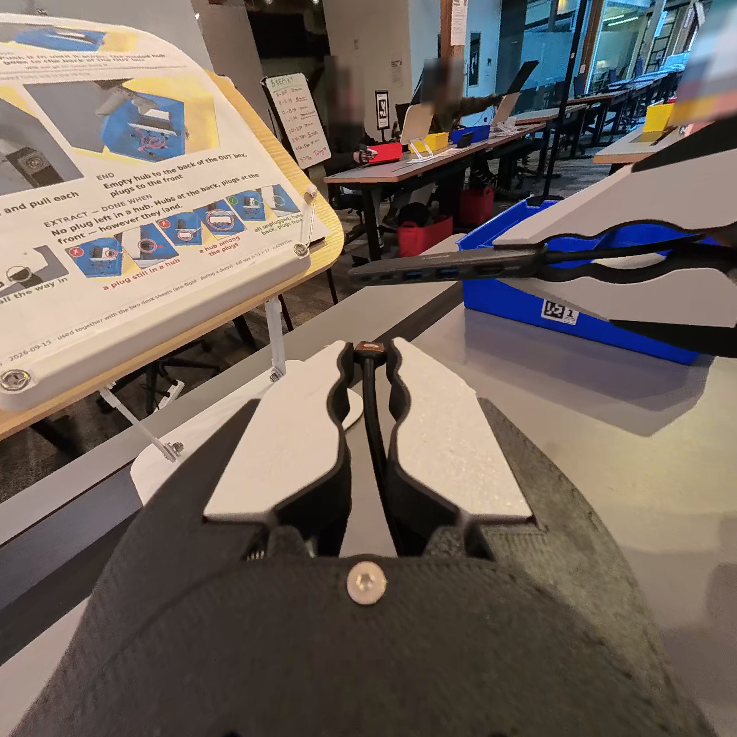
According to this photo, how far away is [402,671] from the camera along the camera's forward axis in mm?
41

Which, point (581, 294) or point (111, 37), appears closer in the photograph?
point (581, 294)

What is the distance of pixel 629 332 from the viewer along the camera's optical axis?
0.343 meters

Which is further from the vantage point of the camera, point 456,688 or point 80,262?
point 80,262

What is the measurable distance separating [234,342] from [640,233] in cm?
212.9

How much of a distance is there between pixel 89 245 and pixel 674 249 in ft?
1.088

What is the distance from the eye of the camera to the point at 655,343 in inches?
13.07

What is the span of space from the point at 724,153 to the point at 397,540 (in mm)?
224

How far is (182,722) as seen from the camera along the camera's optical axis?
0.121 ft

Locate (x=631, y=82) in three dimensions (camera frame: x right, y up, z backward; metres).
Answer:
(4.201, 4.570, -4.944)

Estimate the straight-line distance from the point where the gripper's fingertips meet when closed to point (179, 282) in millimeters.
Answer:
162

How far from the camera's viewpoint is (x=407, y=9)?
494.0 cm

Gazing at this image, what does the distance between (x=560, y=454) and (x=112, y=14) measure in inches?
193.01

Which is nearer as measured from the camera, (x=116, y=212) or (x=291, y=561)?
(x=291, y=561)

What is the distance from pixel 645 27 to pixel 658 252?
835.5 centimetres

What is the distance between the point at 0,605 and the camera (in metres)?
0.247

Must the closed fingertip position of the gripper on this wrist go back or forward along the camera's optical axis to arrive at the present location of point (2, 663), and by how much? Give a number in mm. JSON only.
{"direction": "forward", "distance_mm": 74}

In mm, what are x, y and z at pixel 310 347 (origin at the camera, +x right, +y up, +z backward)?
(-87, 31, -463)

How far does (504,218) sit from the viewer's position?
0.475 meters

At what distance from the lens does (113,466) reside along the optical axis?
343 millimetres

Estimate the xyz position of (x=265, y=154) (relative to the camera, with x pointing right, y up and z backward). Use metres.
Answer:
(-0.096, 0.199, -0.288)

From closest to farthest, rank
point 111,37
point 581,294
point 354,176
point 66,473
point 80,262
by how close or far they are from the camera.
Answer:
point 581,294
point 80,262
point 111,37
point 66,473
point 354,176

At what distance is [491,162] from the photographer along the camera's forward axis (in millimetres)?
4592

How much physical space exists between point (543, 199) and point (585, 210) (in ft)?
12.790

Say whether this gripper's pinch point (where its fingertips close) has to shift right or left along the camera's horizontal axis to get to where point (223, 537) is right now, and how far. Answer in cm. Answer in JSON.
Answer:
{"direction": "left", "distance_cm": 2.8}

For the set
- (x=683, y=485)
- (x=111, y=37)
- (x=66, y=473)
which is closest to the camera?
(x=683, y=485)

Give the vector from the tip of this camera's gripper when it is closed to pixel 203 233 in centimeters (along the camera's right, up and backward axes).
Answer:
(-12.8, 9.4, -9.6)
